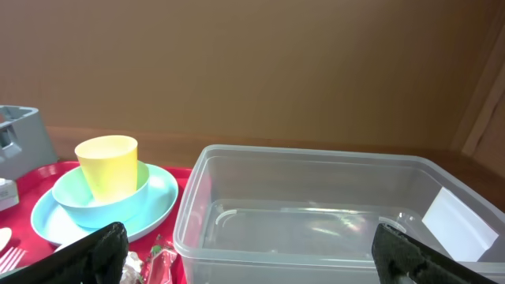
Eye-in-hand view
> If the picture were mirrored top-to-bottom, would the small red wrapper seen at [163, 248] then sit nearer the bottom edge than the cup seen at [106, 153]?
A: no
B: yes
A
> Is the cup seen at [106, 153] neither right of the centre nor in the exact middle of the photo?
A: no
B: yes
B
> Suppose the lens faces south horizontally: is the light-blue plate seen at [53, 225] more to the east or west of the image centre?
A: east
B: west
A
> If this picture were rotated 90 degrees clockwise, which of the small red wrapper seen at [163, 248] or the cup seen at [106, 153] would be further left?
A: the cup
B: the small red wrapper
B
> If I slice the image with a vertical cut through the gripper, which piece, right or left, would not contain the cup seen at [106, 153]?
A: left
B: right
B
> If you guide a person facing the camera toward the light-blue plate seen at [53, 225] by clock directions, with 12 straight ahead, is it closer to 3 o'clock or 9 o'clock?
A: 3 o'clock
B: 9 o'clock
A
